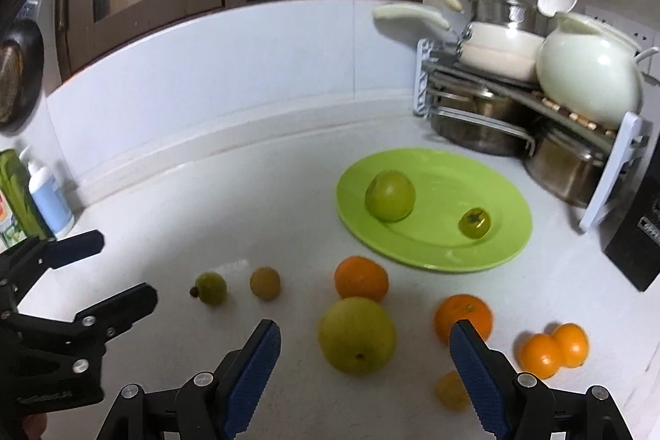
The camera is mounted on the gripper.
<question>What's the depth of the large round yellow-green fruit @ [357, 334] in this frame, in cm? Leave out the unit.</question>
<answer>15.5</answer>
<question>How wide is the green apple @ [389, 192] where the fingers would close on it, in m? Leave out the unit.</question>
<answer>0.047</answer>
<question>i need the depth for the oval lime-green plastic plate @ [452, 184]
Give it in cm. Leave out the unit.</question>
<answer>33.6</answer>
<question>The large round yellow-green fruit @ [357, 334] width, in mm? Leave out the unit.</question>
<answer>46</answer>
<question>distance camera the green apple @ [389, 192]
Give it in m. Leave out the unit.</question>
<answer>0.254</answer>
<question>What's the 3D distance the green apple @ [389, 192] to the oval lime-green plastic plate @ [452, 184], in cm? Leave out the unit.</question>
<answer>12.4</answer>
